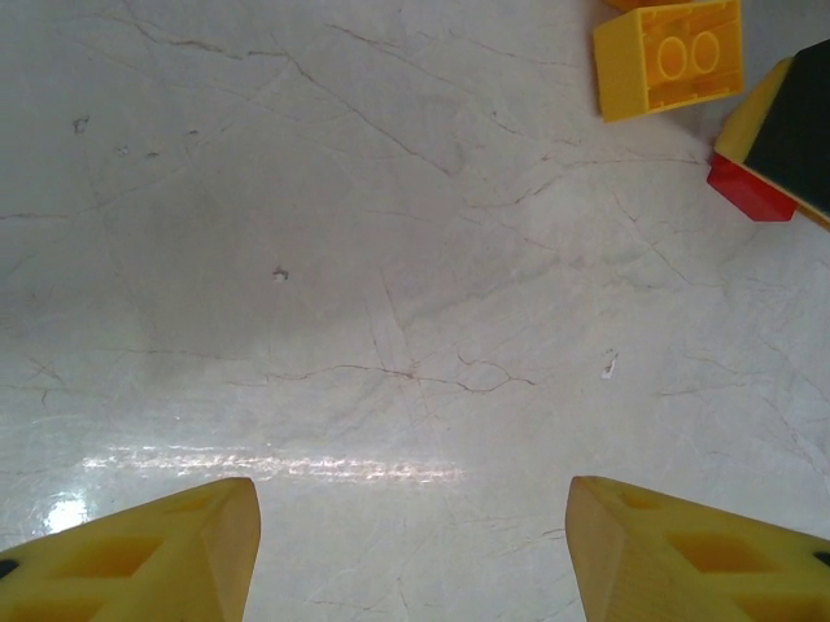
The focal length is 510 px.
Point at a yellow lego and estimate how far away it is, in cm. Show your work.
Location: (668, 58)
Edge pixels: (594, 68), (742, 51)
Span in the image = √((742 - 594)² + (68 - 51)²) = 149 px
Real span ≈ 5.2 cm
Distance from the camera = focal length · real span / span in the image = 510 · 5.2 / 149 = 17.8 cm
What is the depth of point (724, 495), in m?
0.253
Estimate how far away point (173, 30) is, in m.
0.128
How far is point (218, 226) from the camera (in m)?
0.139
